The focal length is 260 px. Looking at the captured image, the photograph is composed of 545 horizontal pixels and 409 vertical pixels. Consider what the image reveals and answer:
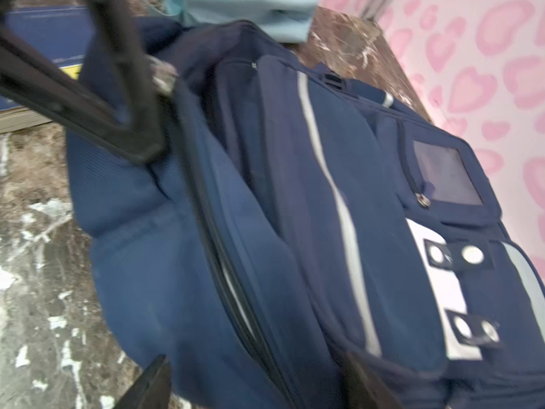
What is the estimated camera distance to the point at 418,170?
0.298 meters

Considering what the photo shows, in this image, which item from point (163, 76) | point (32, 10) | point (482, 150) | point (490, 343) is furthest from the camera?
point (482, 150)

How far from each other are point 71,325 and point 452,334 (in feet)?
0.919

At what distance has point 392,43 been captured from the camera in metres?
0.601

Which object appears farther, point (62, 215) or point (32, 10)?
point (32, 10)

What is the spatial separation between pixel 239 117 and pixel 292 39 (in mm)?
300

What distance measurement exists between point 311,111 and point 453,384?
0.686 feet

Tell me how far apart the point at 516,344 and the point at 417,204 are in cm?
13.2

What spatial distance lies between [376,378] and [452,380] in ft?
0.531

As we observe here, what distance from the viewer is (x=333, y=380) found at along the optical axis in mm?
95

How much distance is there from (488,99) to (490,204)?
0.753 ft

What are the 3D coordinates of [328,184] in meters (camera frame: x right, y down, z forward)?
(0.037, -0.013, 0.180)

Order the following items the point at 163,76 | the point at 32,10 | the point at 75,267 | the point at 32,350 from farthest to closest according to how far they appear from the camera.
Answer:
the point at 32,10 → the point at 75,267 → the point at 32,350 → the point at 163,76

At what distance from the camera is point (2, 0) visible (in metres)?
0.074

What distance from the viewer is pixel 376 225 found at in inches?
7.61

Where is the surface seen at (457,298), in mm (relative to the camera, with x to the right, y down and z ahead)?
(159, 76, 240)

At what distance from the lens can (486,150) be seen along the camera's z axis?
1.522 feet

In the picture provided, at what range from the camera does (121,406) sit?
6.5 centimetres

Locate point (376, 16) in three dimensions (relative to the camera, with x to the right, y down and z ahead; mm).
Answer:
(241, -413, 625)

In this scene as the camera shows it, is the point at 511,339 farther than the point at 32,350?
Yes

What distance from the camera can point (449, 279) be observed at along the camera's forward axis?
248 millimetres

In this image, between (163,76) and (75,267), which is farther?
(75,267)

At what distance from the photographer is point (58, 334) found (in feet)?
0.545
